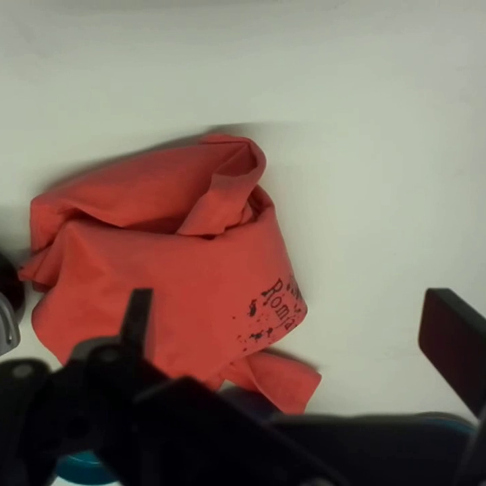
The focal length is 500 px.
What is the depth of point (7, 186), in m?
0.43
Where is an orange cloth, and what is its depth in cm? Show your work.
Location: (160, 223)
Edge pixels: (37, 334), (290, 264)
Size in the image = √((290 - 37)² + (334 - 264)²) = 263 px
Real size ≈ 21.6 cm
Depth = focal length × real size / size in the image = 500 × 21.6 / 263 = 41.1 cm
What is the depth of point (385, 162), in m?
0.41
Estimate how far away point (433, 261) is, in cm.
43.7
